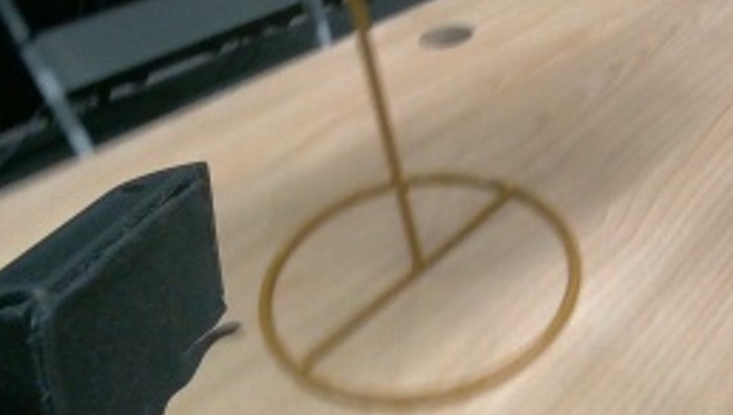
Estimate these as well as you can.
1. Please tell me the depth of point (237, 69) as seen from the camera. Report lengths in millimetres.
about 2157 millimetres
2. what is the distance from camera to point (322, 41) minus the distance to point (467, 146)
Report lengths in millimetres.
about 1556 millimetres
3. Do you think point (129, 248) or point (384, 240) is closer to the camera?
point (129, 248)
4. what is distance of point (294, 325) to the camera
Report lengths in millimetres.
about 305 millimetres
